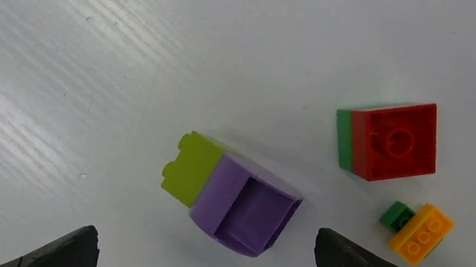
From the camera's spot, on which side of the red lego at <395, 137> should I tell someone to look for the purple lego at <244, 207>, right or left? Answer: left
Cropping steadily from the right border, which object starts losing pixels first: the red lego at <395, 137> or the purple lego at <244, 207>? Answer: the red lego
